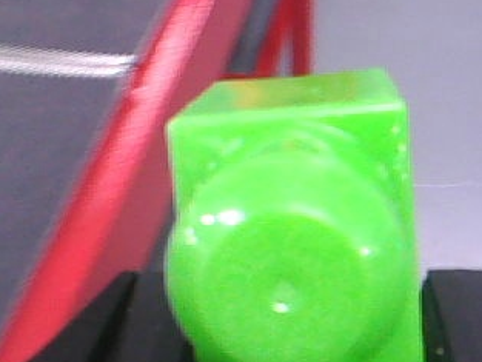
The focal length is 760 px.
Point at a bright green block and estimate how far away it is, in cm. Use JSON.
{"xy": [293, 270], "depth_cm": 8.9}
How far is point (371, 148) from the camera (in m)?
0.11
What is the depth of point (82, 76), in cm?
63.9
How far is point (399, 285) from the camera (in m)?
0.09
